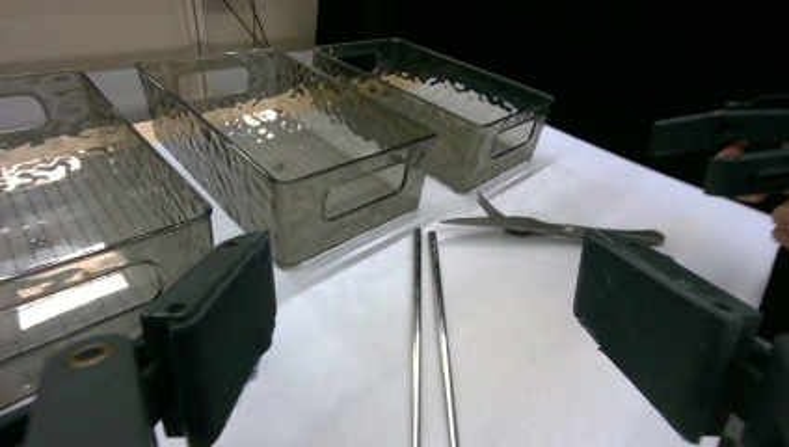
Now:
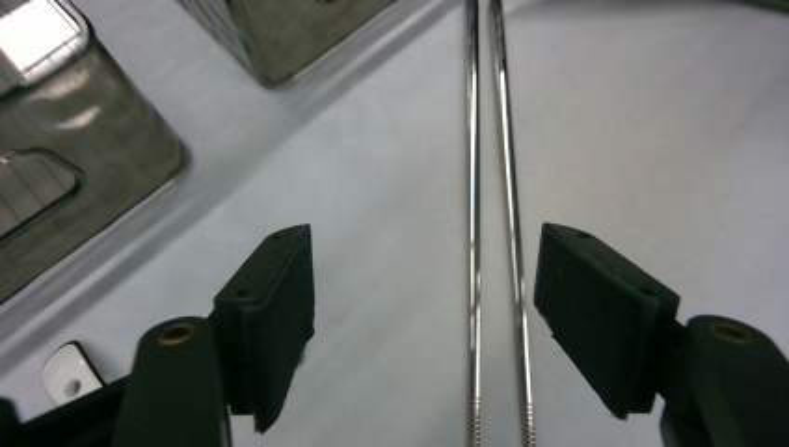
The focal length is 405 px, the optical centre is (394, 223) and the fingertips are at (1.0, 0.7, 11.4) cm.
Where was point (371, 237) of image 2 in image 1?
[341, 363]
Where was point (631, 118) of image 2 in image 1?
[525, 301]
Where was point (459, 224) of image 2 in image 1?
[405, 359]
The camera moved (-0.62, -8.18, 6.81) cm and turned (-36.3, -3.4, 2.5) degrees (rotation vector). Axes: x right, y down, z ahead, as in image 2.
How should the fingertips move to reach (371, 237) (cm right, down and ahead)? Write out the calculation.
Match in image 1: (341, 363)
Lens distortion: small
Without the rotation = (341, 363) rotated by (36.3, 3.4, -2.5) degrees = (367, 99)
Disparity in y = 99 - 237 = -138 px
Pixels from centre = 99 - 223 = -124 px
Depth = (focal length * move down - pixels from centre * move ahead) / disparity = (405 * (-8.18) - (-124) * 6.81) / (-138) = (-3312.9 - (-844.44)) / (-138) = -2468.46 / (-138) = 17.9 cm
Right of the camera = (x - centre x) * depth / focal length = (371 - 394) * 17.9 / 405 = -1.0 cm
Down from the camera = (y - centre y) * depth / focal length = (237 - 223) * 17.9 / 405 = 0.6 cm
From the fingertips = (right, down, depth) - fingertips = (-1.0, 0.6, 17.9) - (1.0, 0.7, 11.4) = (-2.0, -0.1, 6.5) cm
Between the fingers? no
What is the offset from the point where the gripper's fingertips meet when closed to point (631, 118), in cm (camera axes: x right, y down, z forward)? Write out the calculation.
Match in image 1: (525, 301)
Lens distortion: small
Without the rotation = (525, 301) rotated by (36.3, 3.4, -2.5) degrees = (564, 22)
Disparity in y = 22 - 118 = -96 px
Pixels from centre = 22 - 223 = -201 px
Depth = (focal length * move down - pixels from centre * move ahead) / disparity = (405 * (-8.18) - (-201) * 6.81) / (-96) = (-3312.9 - (-1368.81)) / (-96) = -1944.09 / (-96) = 20.3 cm
Right of the camera = (x - centre x) * depth / focal length = (631 - 394) * 20.3 / 405 = 11.9 cm
Down from the camera = (y - centre y) * depth / focal length = (118 - 223) * 20.3 / 405 = -5.3 cm
From the fingertips = (right, down, depth) - fingertips = (11.9, -5.3, 20.3) - (1.0, 0.7, 11.4) = (10.9, -6.0, 8.9) cm
Between the fingers? no
